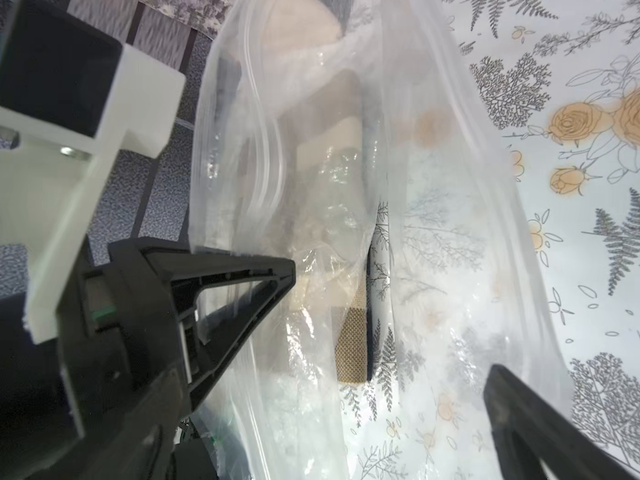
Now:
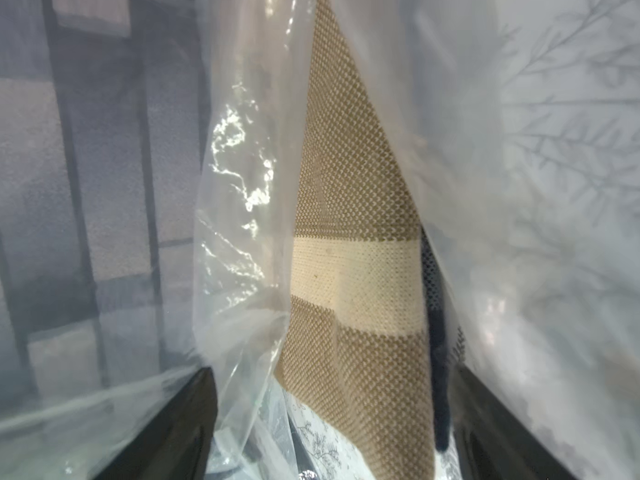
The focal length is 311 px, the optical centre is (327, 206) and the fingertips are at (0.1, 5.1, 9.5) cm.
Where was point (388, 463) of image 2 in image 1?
[349, 366]
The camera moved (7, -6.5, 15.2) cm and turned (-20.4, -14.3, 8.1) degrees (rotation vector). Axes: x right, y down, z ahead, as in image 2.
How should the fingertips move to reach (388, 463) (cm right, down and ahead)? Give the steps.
Match in image 1: (349, 366)
Lens distortion: small
With the camera's turn undone = (349, 366) rotated by (20.4, 14.3, -8.1) degrees = (438, 238)
Parallax in y = 238 - 463 = -225 px
Pixels from centre = 238 - 206 = 32 px
Depth = (focal length × move down - pixels from centre × move ahead) / parallax = (311 × (-6.5) - 32 × 15.2) / (-225) = (-2021.5 - 486.4) / (-225) = -2507.9 / (-225) = 11.1 cm
Right of the camera ≈ 2.2 cm
Down from the camera ≈ 8.6 cm
Offset = (right, down, depth) - fingertips = (2.2, 8.6, 11.1) - (0.1, 5.1, 9.5) = (2.1, 3.5, 1.6) cm
If I closed now, would that point be between the fingertips? no
